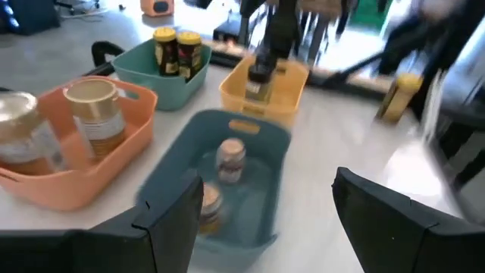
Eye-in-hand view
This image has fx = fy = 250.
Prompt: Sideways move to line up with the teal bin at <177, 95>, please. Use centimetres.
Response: 13.9 centimetres left

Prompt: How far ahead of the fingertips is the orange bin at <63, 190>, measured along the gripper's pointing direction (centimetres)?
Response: 13.2 centimetres

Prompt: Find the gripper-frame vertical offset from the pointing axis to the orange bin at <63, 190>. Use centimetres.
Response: 8.8 centimetres down

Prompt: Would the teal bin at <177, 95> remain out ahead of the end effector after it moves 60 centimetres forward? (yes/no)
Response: no

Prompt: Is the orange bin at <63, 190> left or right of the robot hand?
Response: left

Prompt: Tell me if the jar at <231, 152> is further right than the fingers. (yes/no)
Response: no

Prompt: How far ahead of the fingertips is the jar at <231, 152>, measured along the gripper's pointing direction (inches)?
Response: 8.2 inches

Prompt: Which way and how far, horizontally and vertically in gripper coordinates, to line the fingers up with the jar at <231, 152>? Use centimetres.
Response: 2.9 centimetres left, 7.4 centimetres down

